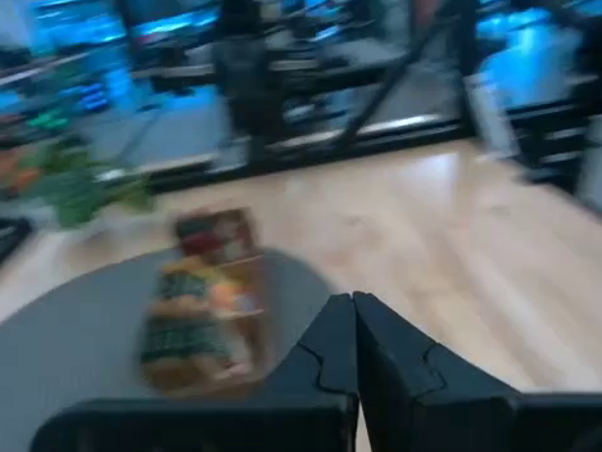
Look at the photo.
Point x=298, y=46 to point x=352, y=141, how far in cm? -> ~23.8 centimeters
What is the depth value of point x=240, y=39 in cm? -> ~48.2 centimeters
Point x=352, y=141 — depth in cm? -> ~70.9 centimeters
